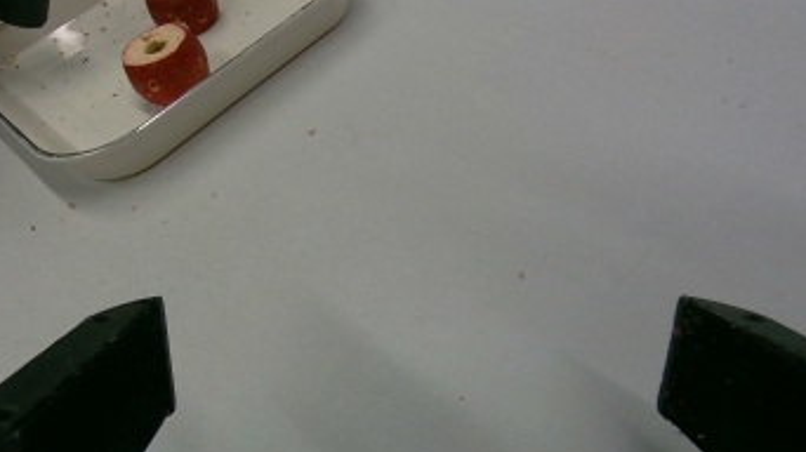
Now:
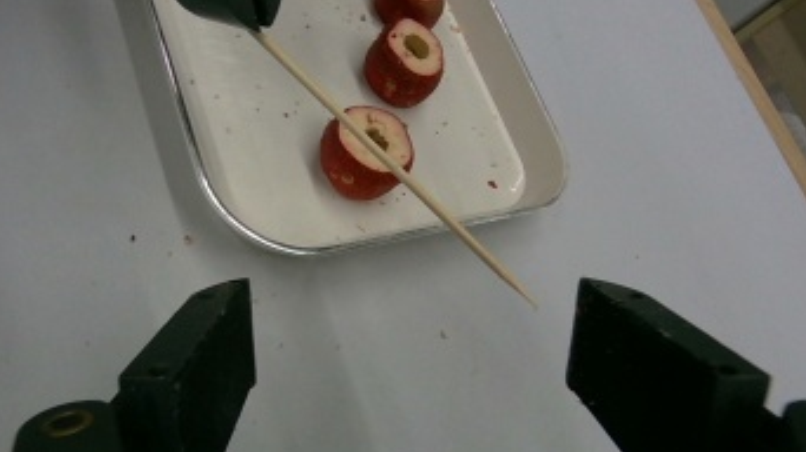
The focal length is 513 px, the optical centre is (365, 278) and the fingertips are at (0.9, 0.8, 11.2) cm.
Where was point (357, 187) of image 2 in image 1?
[167, 88]
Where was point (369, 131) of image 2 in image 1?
[149, 46]
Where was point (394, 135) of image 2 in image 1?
[168, 33]
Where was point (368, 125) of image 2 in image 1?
[146, 43]
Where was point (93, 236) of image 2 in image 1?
[4, 244]
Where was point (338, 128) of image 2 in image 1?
[123, 61]
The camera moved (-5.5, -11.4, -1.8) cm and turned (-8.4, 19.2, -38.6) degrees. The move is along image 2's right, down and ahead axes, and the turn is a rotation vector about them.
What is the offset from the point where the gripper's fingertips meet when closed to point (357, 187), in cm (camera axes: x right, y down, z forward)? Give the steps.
Match in image 1: (167, 88)
Lens distortion: small
Without the rotation = (167, 88) rotated by (8.4, -19.2, 38.6) degrees = (168, -210)
Disparity in y = -210 - 187 = -397 px
Pixels from centre = -210 - 278 = -488 px
Depth = (focal length * move down - pixels from centre * move ahead) / disparity = (513 * (-11.4) - (-488) * (-1.8)) / (-397) = (-5848.2 - 878.4) / (-397) = -6726.6 / (-397) = 16.9 cm
Right of the camera = (x - centre x) * depth / focal length = (357 - 365) * 16.9 / 513 = -0.3 cm
Down from the camera = (y - centre y) * depth / focal length = (187 - 278) * 16.9 / 513 = -3.0 cm
Offset = (right, down, depth) - fingertips = (-0.3, -3.0, 16.9) - (0.9, 0.8, 11.2) = (-1.2, -3.8, 5.7) cm
Between the fingers? no
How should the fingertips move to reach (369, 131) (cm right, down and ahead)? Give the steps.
Match in image 1: (149, 46)
Lens distortion: small
Without the rotation = (149, 46) rotated by (8.4, -19.2, 38.6) degrees = (182, -274)
Disparity in y = -274 - 131 = -405 px
Pixels from centre = -274 - 278 = -552 px
Depth = (focal length * move down - pixels from centre * move ahead) / disparity = (513 * (-11.4) - (-552) * (-1.8)) / (-405) = (-5848.2 - 993.6) / (-405) = -6841.8 / (-405) = 16.9 cm
Right of the camera = (x - centre x) * depth / focal length = (369 - 365) * 16.9 / 513 = 0.1 cm
Down from the camera = (y - centre y) * depth / focal length = (131 - 278) * 16.9 / 513 = -4.8 cm
Offset = (right, down, depth) - fingertips = (0.1, -4.8, 16.9) - (0.9, 0.8, 11.2) = (-0.8, -5.6, 5.7) cm
Between the fingers? no
